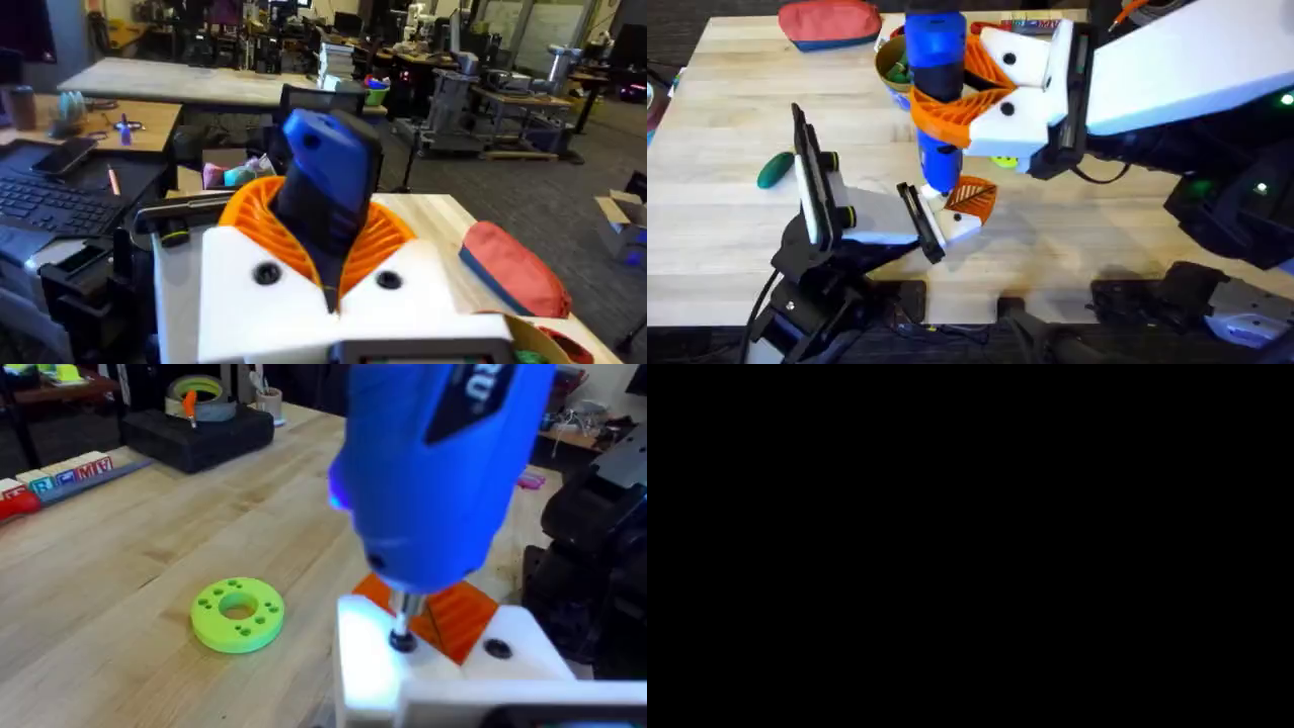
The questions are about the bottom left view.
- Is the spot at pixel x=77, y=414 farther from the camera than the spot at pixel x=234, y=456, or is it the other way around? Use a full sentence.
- Of the spot at pixel x=77, y=414 and the spot at pixel x=234, y=456, the one farther from the camera is the spot at pixel x=77, y=414.
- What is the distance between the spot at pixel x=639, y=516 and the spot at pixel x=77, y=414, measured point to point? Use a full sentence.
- The 3D distance between the spot at pixel x=639, y=516 and the spot at pixel x=77, y=414 comes to 353.6 cm.
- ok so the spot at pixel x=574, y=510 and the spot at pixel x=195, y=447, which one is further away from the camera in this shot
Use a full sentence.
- As for the spot at pixel x=574, y=510 and the spot at pixel x=195, y=447, the farther away is the spot at pixel x=195, y=447.
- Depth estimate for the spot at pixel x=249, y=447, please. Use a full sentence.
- Along the camera's viewing axis, the spot at pixel x=249, y=447 is 70.4 cm out.
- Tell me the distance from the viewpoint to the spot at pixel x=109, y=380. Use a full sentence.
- Looking through the camera, the spot at pixel x=109, y=380 is about 139.2 cm away.
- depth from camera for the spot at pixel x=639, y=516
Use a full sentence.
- The z-distance from the camera to the spot at pixel x=639, y=516 is 31.8 cm.
